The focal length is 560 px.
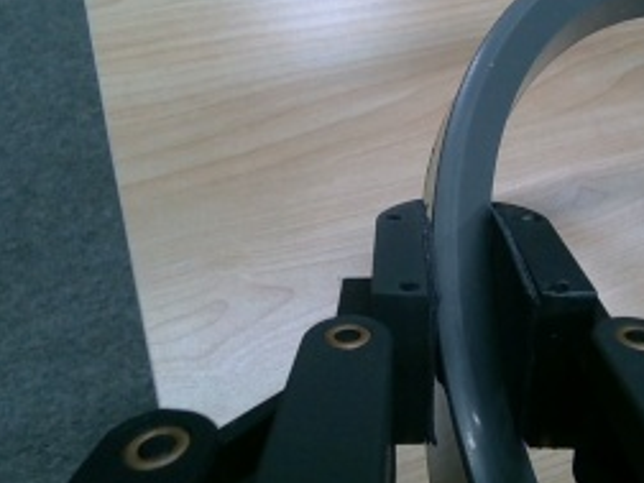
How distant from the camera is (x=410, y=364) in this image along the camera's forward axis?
0.08 meters

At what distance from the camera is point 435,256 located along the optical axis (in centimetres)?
9.3

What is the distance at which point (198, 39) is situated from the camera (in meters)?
0.27

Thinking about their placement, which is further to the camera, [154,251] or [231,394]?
[154,251]

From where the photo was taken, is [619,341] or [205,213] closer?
[619,341]

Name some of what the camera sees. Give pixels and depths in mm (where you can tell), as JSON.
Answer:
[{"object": "table", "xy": [254, 141], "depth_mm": 252}, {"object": "ring", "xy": [468, 167]}]

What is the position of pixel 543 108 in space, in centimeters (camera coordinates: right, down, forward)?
(11.3, -6.8, 26.9)

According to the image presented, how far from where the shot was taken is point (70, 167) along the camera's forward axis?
98.8 cm

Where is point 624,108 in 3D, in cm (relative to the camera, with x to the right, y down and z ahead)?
(16.1, -7.1, 27.2)

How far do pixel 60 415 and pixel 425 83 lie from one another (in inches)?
30.13

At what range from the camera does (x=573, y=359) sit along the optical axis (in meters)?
0.07

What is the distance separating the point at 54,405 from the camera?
841mm

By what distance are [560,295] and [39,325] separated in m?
0.93

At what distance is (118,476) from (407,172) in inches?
8.19

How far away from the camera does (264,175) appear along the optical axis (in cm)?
24.6

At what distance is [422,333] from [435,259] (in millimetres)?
20

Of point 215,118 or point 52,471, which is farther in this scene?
point 52,471

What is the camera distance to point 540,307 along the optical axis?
71mm
